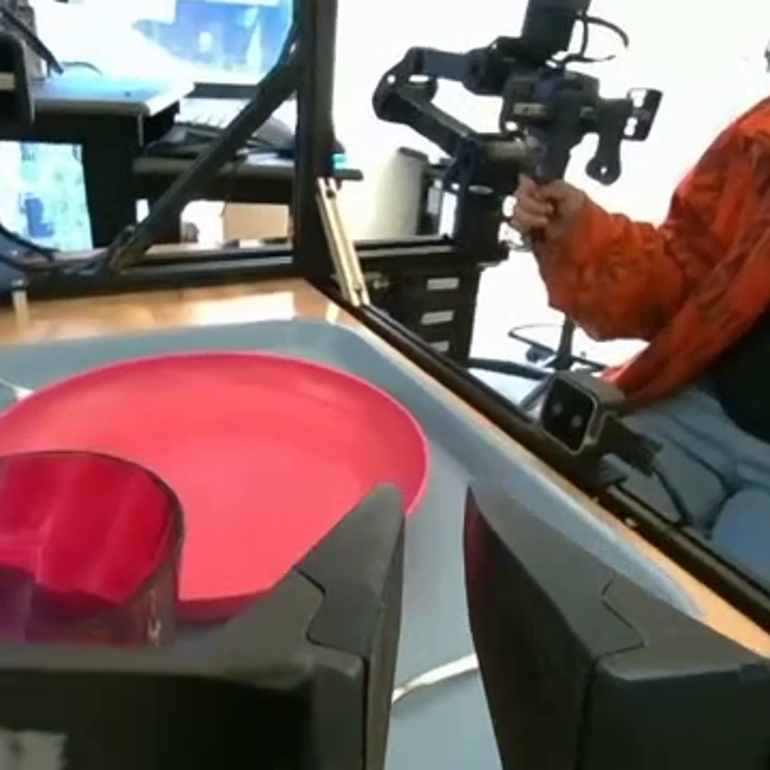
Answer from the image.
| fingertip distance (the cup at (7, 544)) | 19.7 cm |
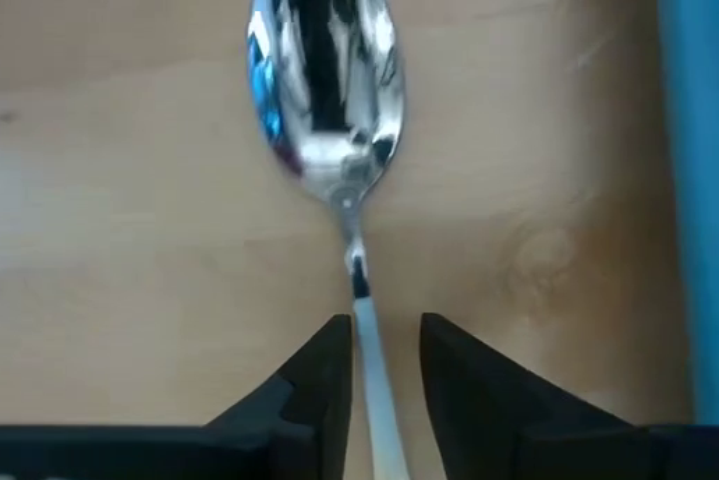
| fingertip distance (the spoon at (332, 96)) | 5.9 cm |
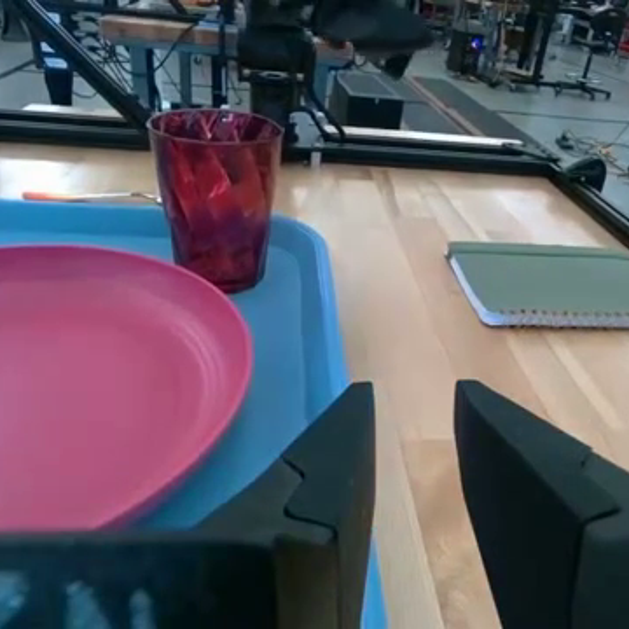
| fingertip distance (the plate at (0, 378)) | 28.3 cm |
